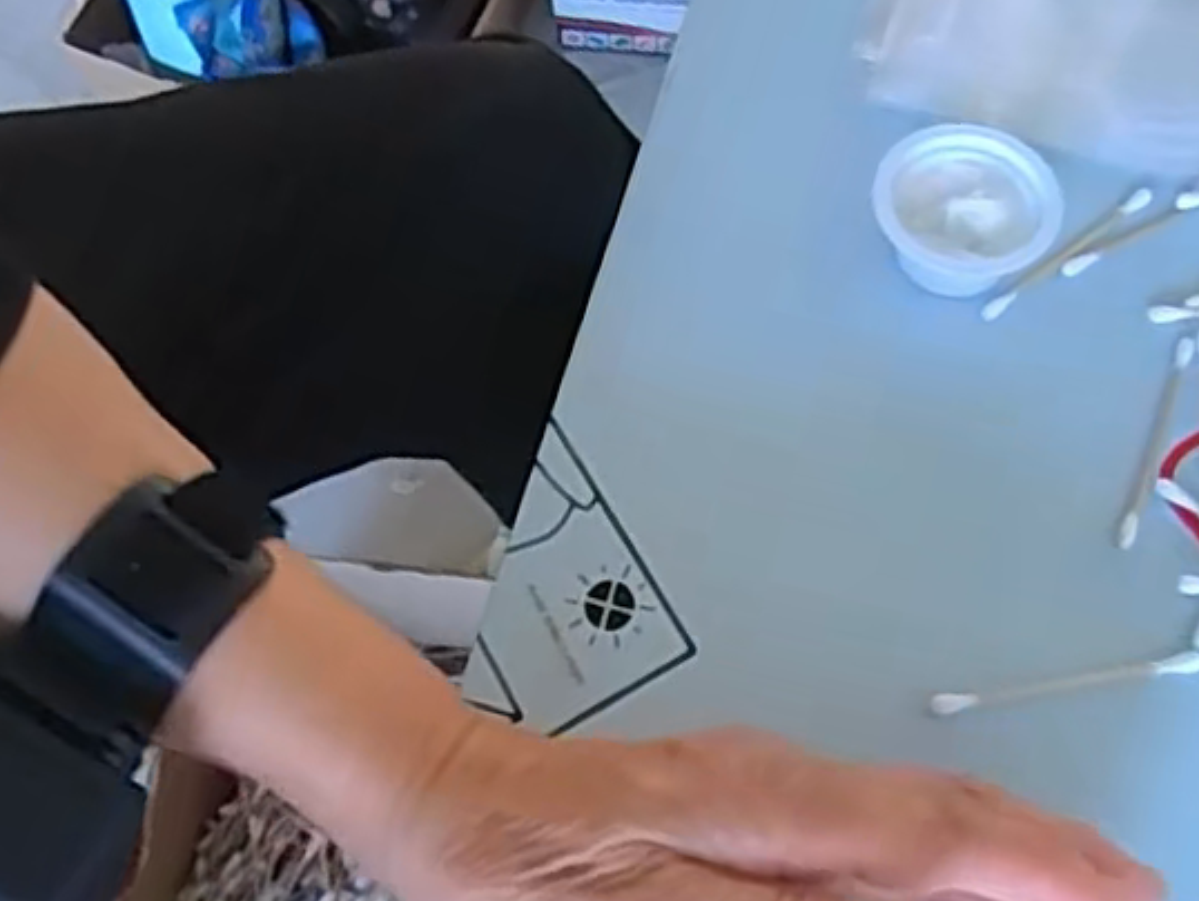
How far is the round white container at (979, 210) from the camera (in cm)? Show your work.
Opposite edges: (872, 210), (1064, 210)
True span ≈ 5.9 cm
Apparent span = 1064 − 872 = 192 px
Focal length ≈ 1270 px
Depth = focal length × true span ÷ apparent span = 1270 × 5.9 ÷ 192 = 39.0 cm
